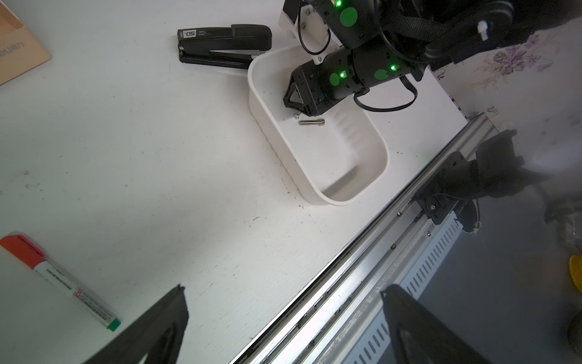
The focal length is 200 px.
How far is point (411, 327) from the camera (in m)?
0.07
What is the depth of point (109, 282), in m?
0.23
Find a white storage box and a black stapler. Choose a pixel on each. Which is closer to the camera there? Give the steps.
White storage box: pixel (317, 197), depth ≈ 28.8 cm
Black stapler: pixel (223, 43), depth ≈ 32.3 cm
Comparison: 28.8 < 32.3
Answer: white storage box
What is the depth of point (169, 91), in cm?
31.0
